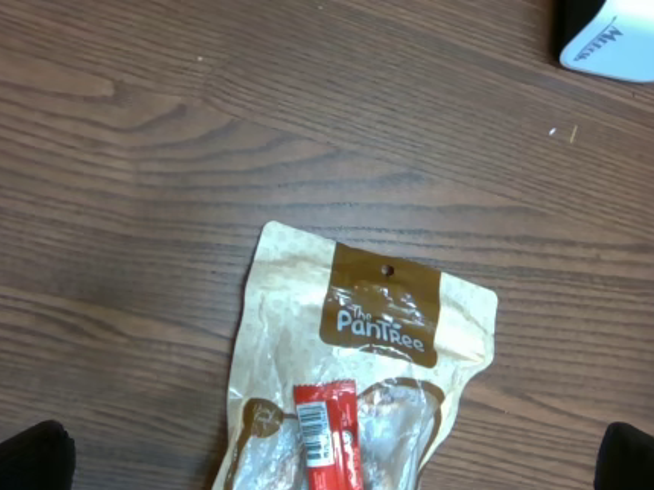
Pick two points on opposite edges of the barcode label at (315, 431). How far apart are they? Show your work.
Physical size: about 3.2 cm
Endpoints: (311, 404), (321, 465)
Size in the image = sqrt((321 - 311)^2 + (465 - 404)^2) = 62 px
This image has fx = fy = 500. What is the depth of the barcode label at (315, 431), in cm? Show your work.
Distance = focal length * physical size / size in the image = 500 * 3.2 / 62 = 25.8 cm
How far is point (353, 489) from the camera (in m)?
0.261
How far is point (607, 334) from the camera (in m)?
0.338
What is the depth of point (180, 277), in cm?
27.8
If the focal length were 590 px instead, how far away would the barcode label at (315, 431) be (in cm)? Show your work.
Distance = focal length * physical size / size in the image = 590 * 3.2 / 62 = 30.5 cm
